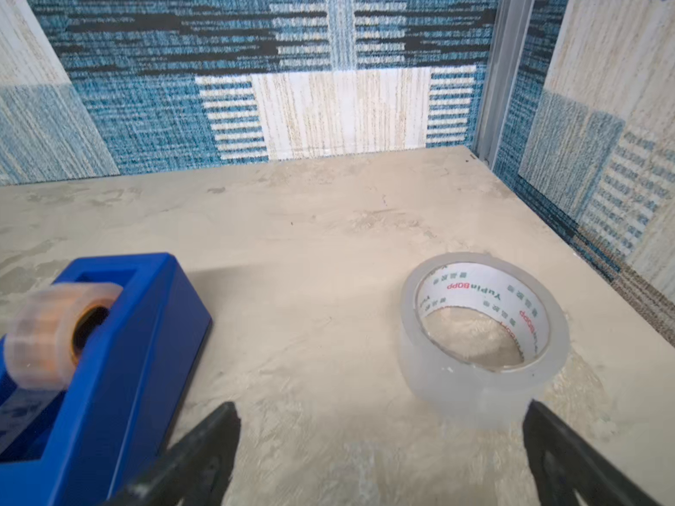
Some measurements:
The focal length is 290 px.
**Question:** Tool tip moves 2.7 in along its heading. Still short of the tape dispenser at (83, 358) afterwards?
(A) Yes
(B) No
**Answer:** B

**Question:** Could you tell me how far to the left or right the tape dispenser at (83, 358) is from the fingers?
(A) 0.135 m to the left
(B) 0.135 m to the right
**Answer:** A

